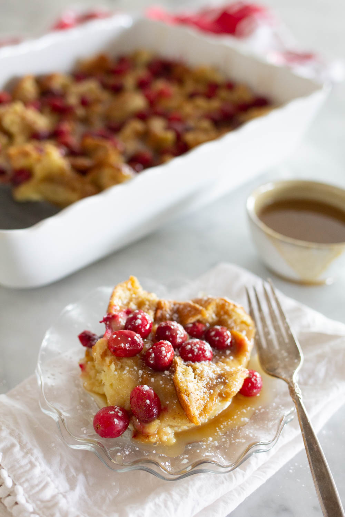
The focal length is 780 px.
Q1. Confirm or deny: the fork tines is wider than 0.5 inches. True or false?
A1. true

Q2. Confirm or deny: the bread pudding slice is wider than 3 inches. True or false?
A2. true

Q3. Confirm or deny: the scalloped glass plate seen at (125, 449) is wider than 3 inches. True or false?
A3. true

